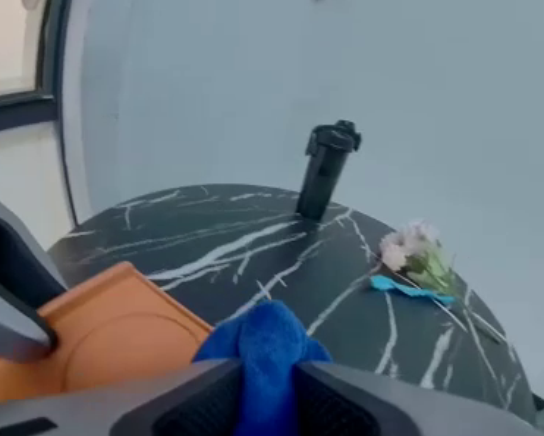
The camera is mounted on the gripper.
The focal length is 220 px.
camera depth of the blue cloth near <267, 353>	0.09 metres
the spot at <178, 351> depth estimate	0.11 metres
distance camera to the spot at <332, 297>	0.28 metres
depth reading for the spot at <88, 150>	0.51 metres
measured depth of the spot at <279, 135>	0.66 metres
the spot at <269, 171> depth estimate	0.69 metres
distance camera to the spot at <280, 225>	0.44 metres
depth at the spot at <232, 253>	0.32 metres
